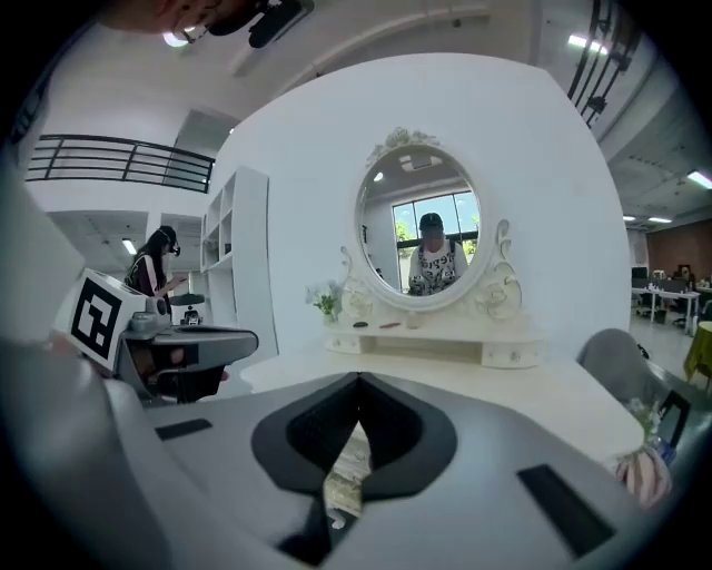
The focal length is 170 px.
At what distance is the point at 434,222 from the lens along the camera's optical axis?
0.553 meters

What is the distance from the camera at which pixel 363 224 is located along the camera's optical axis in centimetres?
69.3

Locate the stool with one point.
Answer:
[347, 467]

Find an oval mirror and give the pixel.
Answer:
(428,227)

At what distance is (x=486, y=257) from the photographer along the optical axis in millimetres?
446

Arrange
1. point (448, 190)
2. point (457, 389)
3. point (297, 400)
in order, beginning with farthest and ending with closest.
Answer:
point (448, 190) → point (457, 389) → point (297, 400)

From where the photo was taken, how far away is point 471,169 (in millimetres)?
439

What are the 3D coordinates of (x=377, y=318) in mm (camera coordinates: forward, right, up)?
(645, 78, -126)

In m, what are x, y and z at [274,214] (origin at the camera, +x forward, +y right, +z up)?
(1.054, -0.582, 0.506)

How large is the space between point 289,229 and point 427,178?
2.605 feet

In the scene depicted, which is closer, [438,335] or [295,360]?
[438,335]

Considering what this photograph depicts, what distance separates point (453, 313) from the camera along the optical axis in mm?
505

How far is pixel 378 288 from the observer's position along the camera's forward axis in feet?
2.089

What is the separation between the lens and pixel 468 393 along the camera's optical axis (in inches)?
11.46

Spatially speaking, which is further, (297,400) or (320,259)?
(320,259)

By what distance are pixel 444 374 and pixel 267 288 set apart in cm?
114.7

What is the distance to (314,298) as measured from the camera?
2.312 ft

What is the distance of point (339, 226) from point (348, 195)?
14.7 centimetres

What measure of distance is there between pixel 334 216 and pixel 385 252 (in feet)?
1.027
